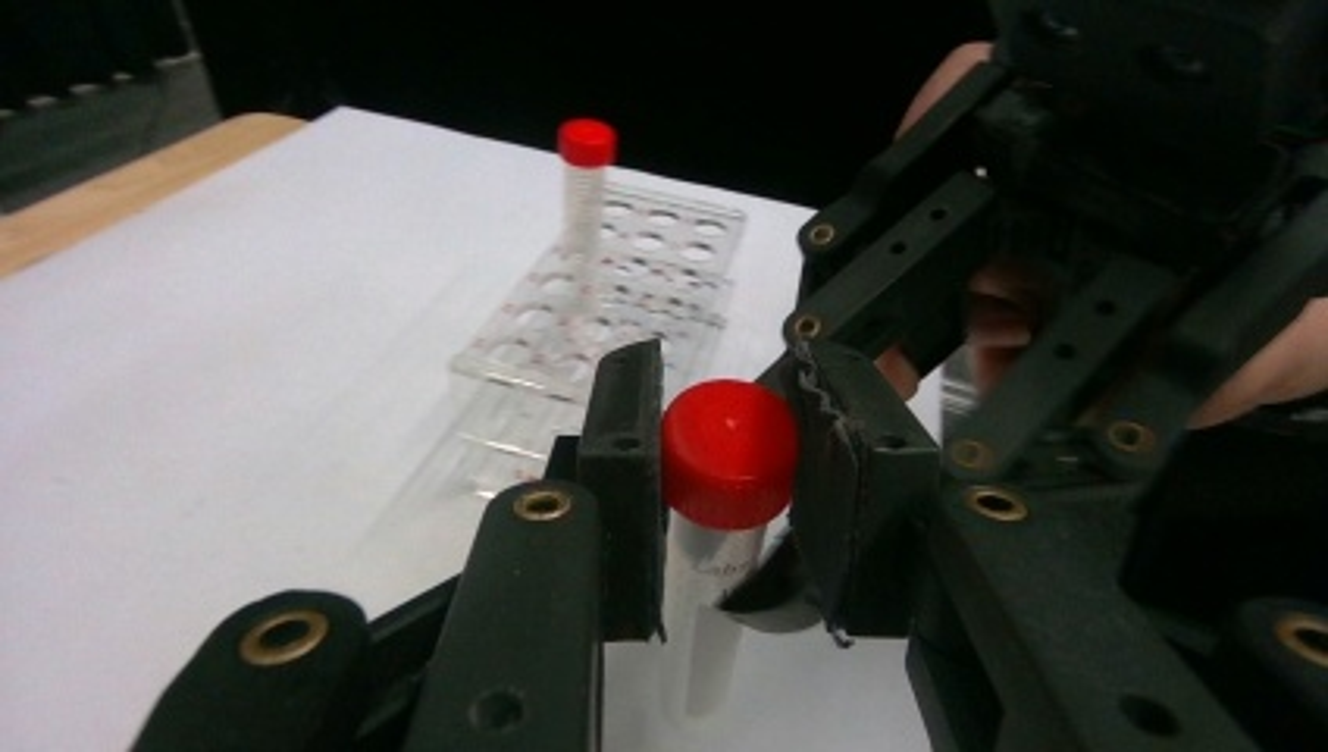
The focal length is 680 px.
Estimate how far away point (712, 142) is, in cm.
96.7
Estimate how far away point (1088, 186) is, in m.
0.120
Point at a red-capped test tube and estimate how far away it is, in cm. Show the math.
Location: (587, 136)
Edges: (587, 120), (587, 308)
Size in the image = 308 - 120 = 188 px
True size ~ 7.4 cm
Depth = focal length * true size / size in the image = 680 * 7.4 / 188 = 26.8 cm
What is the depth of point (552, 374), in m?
0.246
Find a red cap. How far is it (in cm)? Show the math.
Location: (731, 430)
Edges: (729, 380), (729, 527)
Size in the image = 527 - 380 = 147 px
True size ~ 2.0 cm
Depth = focal length * true size / size in the image = 680 * 2.0 / 147 = 9.3 cm
